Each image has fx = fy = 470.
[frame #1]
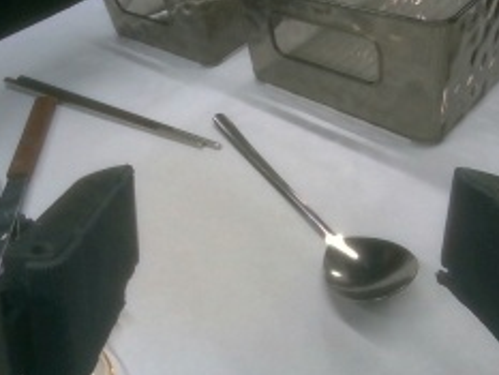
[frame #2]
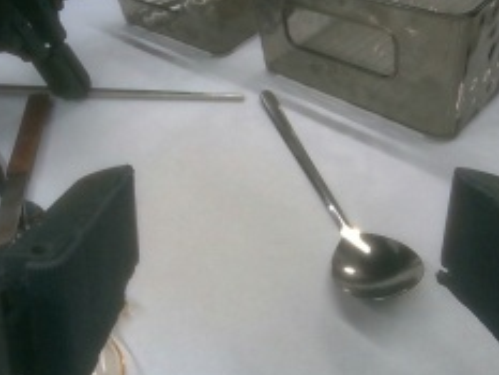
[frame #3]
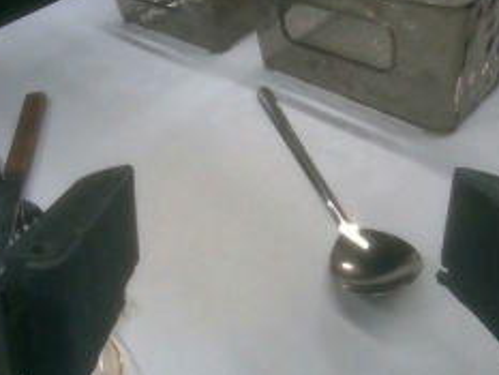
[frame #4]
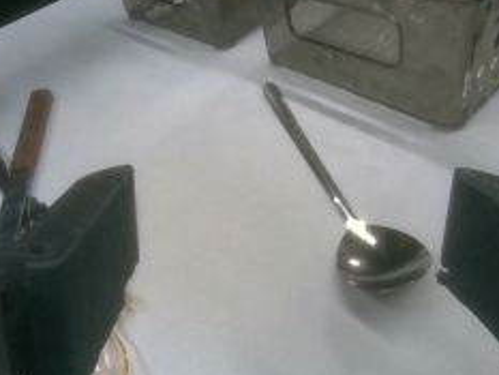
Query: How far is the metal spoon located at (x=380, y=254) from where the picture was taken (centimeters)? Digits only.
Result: 19.3
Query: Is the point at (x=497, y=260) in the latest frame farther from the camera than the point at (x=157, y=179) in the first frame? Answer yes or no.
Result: no
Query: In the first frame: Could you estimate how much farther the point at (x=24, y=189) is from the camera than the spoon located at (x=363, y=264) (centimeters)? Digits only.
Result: 10.2
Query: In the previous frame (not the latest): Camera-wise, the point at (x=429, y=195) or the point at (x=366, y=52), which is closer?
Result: point at (x=429, y=195)
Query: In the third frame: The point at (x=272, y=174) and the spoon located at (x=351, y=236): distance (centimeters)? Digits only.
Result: 6.8
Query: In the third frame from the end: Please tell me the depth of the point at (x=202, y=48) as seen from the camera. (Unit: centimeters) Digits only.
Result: 38.0
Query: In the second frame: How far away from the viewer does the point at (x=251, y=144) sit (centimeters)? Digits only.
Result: 28.9
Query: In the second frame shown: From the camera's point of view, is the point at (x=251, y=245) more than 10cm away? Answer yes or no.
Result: yes
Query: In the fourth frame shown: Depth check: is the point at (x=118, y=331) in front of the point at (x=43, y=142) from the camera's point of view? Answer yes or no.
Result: yes
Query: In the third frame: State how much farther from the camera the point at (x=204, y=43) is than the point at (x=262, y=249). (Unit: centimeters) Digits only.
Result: 14.3
